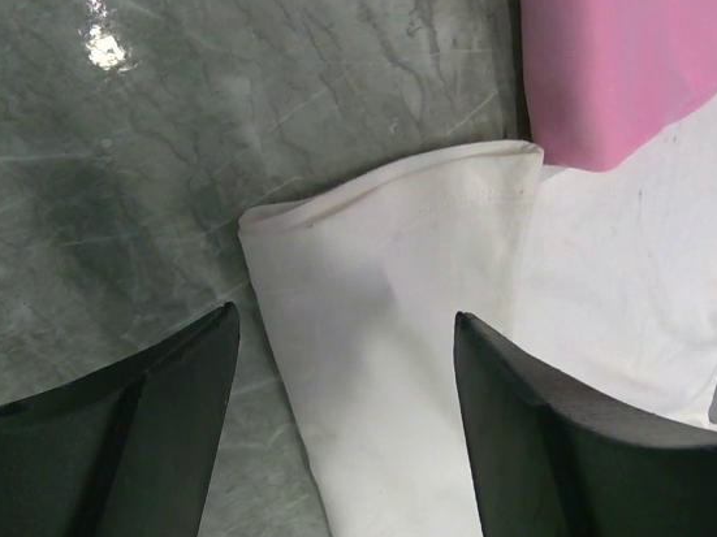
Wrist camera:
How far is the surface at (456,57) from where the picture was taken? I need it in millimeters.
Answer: 182 mm
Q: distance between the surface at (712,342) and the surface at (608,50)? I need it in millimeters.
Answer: 315 mm
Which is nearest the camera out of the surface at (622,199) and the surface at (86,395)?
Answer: the surface at (86,395)
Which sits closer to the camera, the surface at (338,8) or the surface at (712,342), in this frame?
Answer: the surface at (338,8)
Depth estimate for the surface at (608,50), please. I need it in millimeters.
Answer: 165 mm
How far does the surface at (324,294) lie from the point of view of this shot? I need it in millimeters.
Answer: 186 mm
